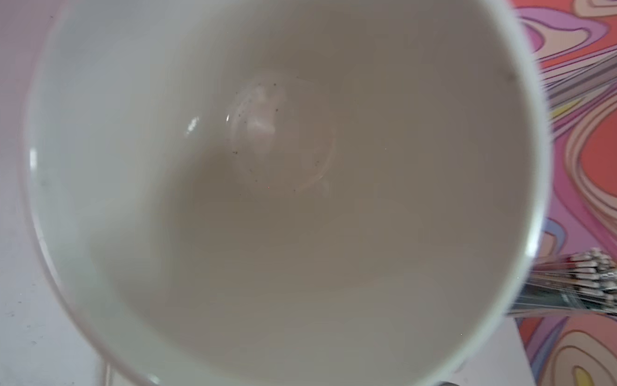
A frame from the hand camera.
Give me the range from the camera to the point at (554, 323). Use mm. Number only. 713
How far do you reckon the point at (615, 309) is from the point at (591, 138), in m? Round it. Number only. 0.33
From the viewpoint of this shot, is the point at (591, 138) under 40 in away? Yes
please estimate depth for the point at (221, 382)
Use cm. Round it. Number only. 7
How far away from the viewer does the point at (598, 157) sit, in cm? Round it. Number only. 69
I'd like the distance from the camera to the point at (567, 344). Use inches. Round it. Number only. 27
